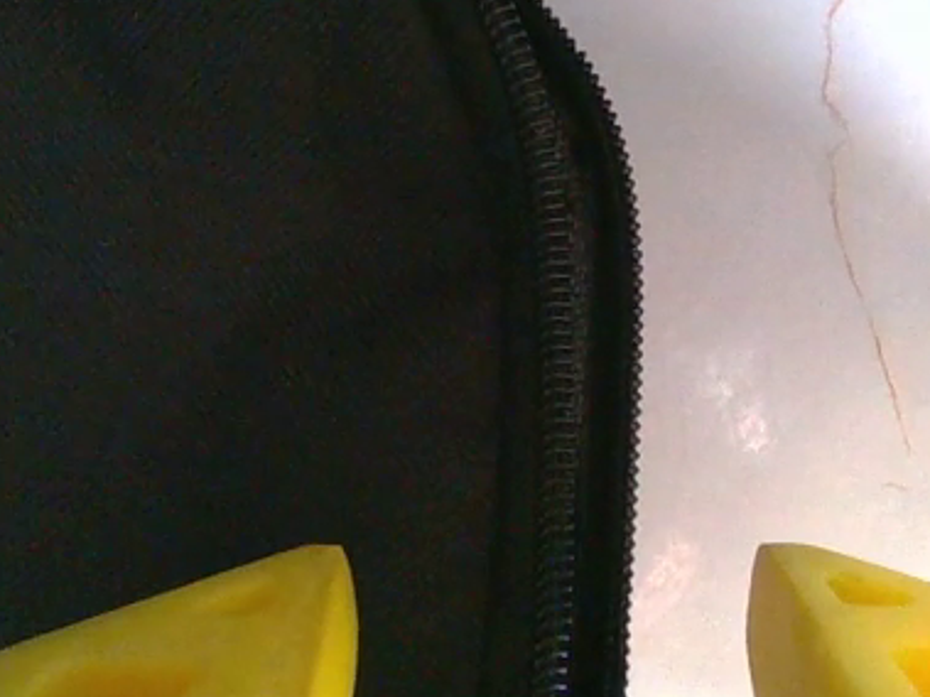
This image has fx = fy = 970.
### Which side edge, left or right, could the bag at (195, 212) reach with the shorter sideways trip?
left

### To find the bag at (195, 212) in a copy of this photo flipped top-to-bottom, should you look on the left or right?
left

